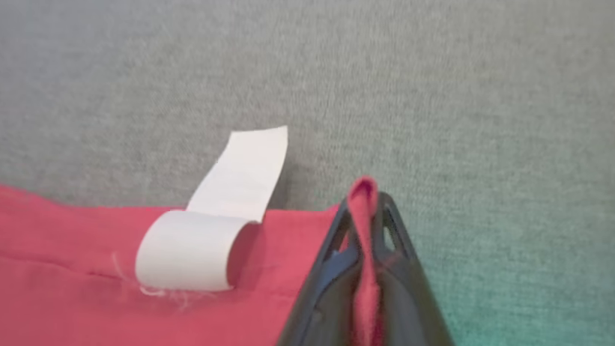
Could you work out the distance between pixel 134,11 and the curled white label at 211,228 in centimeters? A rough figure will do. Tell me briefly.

Measured point to point, pixel 134,11 and the curled white label at 211,228 are 14 centimetres apart.

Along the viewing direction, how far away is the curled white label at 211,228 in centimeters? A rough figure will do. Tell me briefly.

From the lens, the curled white label at 211,228 is about 11 centimetres away.

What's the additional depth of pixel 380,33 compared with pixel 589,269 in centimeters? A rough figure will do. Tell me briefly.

With pixel 589,269 set to zero depth, pixel 380,33 sits at 6 centimetres.

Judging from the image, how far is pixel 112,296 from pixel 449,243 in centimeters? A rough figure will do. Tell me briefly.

The distance from pixel 112,296 to pixel 449,243 is 10 centimetres.

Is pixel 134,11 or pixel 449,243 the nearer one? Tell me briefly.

Of pixel 134,11 and pixel 449,243, nearest the camera position is pixel 449,243.

